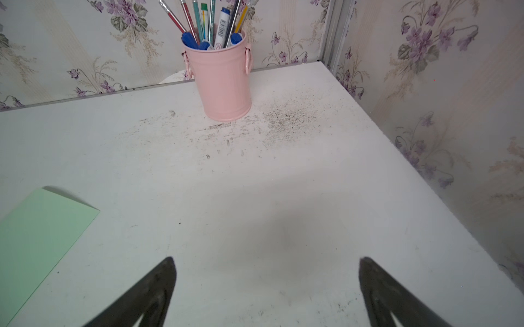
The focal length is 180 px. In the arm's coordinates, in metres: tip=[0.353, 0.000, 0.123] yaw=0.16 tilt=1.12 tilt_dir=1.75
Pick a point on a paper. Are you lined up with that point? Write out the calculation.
Paper: at (51, 224)
Going straight down, the gripper lands at: (267, 289)
Offset right in the image ≈ -0.272 m
Offset up in the image ≈ 0.062 m
Image right, in the arm's axes = (cos(yaw), sin(yaw)) = (cos(0.16), sin(0.16)) = (0.987, 0.159)
Image up, in the arm's axes = (-sin(yaw), cos(yaw)) = (-0.159, 0.987)
Move = offset right × image right + offset up × image up = -0.272 × (0.987, 0.159) + 0.062 × (-0.159, 0.987) = (-0.278, 0.018) m
Target = tip + move = (0.353, 0.000) + (-0.278, 0.018) = (0.075, 0.018) m
Length of the move = √((-0.278)² + 0.018²) = 0.279 m
Lined up (within 0.02 m)? 0.279 ≥ 0.02, so no
